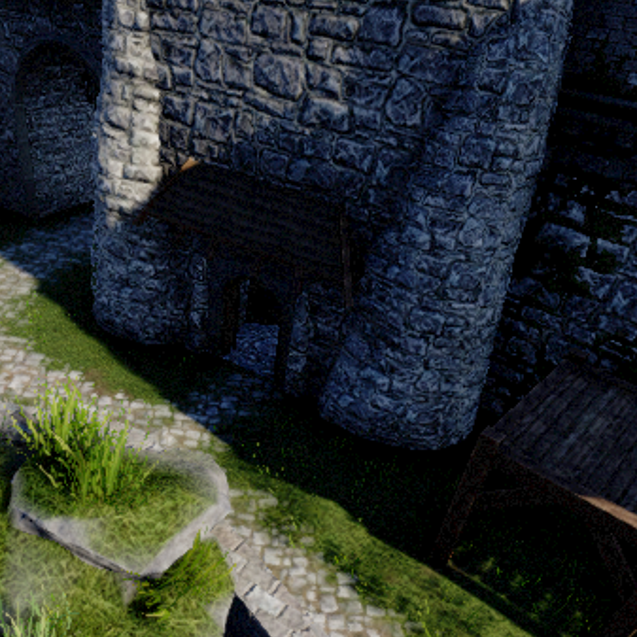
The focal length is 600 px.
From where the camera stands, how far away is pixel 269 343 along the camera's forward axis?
1862 centimetres

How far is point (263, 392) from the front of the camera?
53.4 feet

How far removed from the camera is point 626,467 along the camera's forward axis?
33.4ft

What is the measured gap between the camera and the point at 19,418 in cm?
684

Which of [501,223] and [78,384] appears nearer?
[501,223]

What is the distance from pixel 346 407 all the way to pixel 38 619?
36.1 ft

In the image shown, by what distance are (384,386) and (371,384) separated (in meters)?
0.38

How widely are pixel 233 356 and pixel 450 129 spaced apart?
863cm

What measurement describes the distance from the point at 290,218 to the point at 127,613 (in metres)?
10.8

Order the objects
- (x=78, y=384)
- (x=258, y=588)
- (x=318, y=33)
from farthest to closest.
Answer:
(x=78, y=384)
(x=318, y=33)
(x=258, y=588)

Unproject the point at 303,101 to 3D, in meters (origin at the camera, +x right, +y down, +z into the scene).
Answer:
(-0.41, -4.42, 13.63)

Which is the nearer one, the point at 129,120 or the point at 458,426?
the point at 458,426

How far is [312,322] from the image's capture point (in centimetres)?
1553

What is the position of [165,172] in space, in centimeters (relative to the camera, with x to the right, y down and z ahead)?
(-403, -363, 1604)

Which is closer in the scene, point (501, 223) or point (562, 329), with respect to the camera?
point (501, 223)

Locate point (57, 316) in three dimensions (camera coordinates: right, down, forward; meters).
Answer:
(-8.11, 0.00, 18.17)

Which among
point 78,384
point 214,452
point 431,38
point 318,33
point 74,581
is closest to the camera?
point 74,581

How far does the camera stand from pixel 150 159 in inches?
626

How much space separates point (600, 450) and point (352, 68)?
850 cm

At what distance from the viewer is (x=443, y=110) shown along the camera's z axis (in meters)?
12.4

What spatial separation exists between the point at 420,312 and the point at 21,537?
979 centimetres

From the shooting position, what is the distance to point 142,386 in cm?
1568

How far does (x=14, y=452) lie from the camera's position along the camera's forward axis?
5.67 meters
